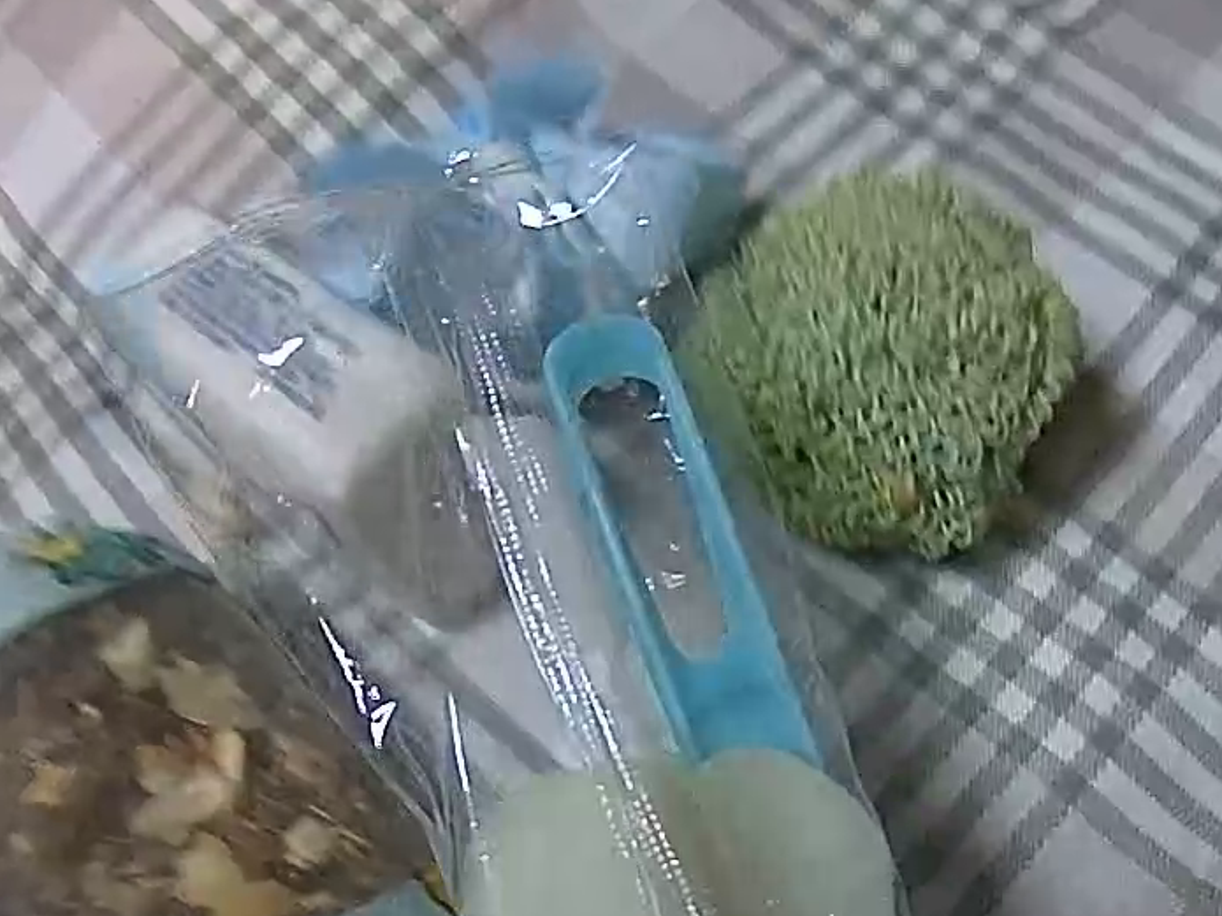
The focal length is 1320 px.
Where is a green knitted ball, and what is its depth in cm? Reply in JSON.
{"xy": [892, 345], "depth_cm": 18.6}
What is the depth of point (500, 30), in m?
0.248
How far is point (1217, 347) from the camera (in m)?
0.231
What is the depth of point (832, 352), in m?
0.187
